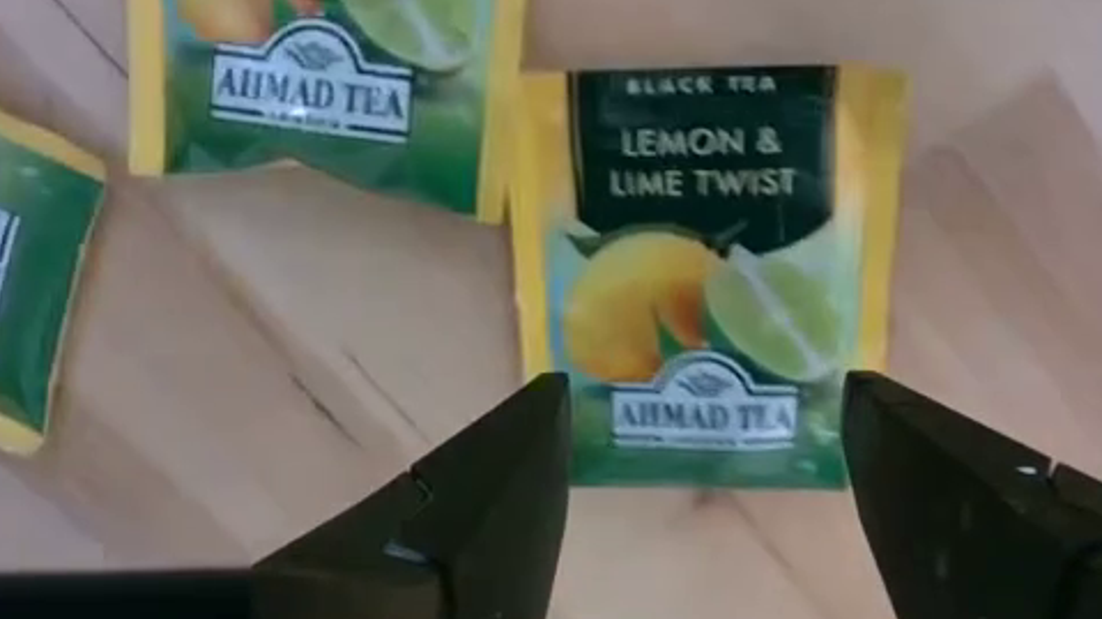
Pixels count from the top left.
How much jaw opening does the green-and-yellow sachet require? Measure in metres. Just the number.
0.064
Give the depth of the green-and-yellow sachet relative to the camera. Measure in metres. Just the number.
0.127
